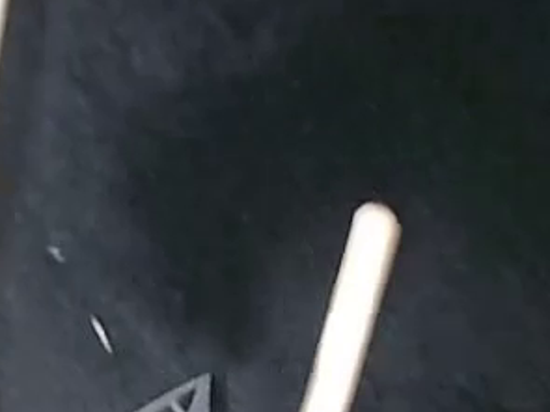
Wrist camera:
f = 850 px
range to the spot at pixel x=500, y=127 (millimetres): 119
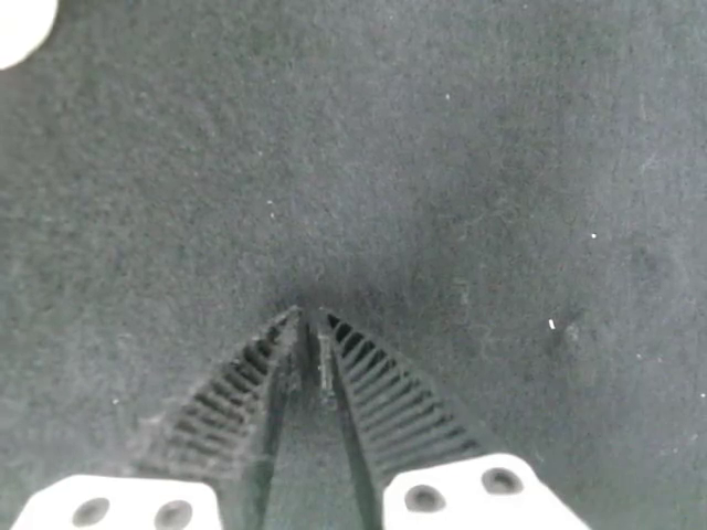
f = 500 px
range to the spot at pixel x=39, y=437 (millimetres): 122
